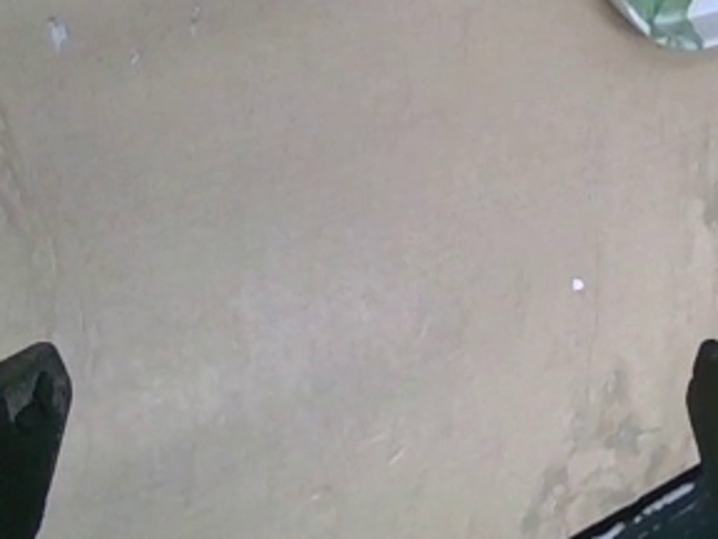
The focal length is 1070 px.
The estimated depth of the spot at pixel [86, 303] from the camera is 31.8 cm.
Ranking the spot at pixel [599, 340] and the spot at pixel [73, 6] by depth, the farther comes out as the spot at pixel [599, 340].
Measured from the camera, the spot at pixel [198, 101] is 32.7 cm away.
Between the spot at pixel [38, 153] and the spot at pixel [582, 452], the lens is nearest to the spot at pixel [38, 153].
